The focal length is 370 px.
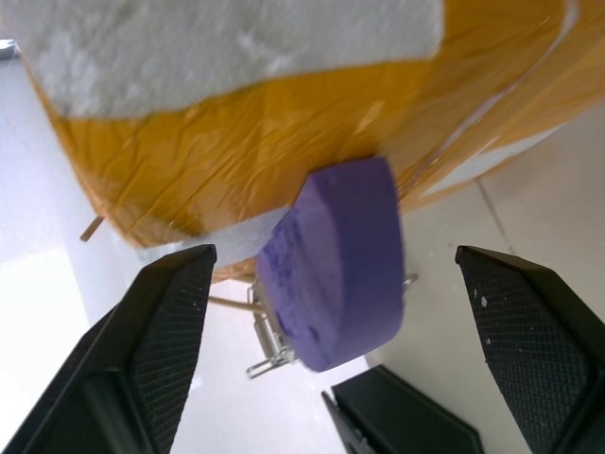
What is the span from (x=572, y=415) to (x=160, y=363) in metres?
0.072

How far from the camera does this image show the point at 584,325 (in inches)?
2.54

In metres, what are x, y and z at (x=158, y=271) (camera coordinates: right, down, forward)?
(-0.029, 0.009, 0.076)

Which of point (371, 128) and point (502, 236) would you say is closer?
point (371, 128)

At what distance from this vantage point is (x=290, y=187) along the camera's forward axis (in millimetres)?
95

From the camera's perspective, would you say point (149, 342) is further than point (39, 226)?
No

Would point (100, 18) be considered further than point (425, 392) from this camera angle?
No

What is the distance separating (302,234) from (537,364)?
0.061 metres

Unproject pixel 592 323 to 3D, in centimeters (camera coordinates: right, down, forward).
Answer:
(5.1, 1.7, 6.5)

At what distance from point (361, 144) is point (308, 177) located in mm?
14

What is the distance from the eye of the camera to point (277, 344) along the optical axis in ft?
1.562

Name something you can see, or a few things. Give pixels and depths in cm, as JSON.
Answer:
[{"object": "purple plate", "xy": [336, 260], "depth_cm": 9.0}]

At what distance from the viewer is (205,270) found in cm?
8.7

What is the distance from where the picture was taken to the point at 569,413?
64 millimetres

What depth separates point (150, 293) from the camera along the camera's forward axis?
69 millimetres

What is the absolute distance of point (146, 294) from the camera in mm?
69

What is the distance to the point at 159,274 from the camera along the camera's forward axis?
0.075m

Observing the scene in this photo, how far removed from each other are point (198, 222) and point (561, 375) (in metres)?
0.084
